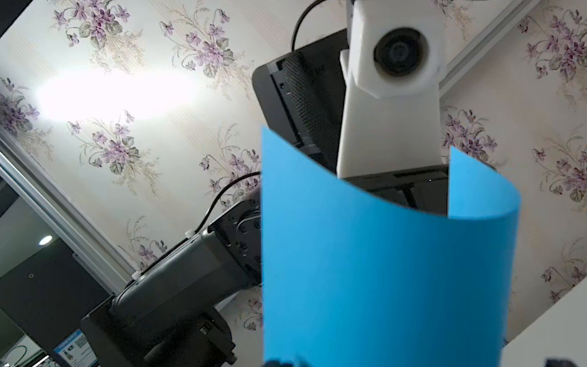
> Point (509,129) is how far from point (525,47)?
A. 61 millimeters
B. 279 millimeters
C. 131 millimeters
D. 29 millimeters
C. 131 millimeters
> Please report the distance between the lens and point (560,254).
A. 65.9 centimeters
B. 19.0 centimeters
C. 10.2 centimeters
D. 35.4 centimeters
A. 65.9 centimeters
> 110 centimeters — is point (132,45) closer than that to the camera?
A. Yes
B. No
A. Yes
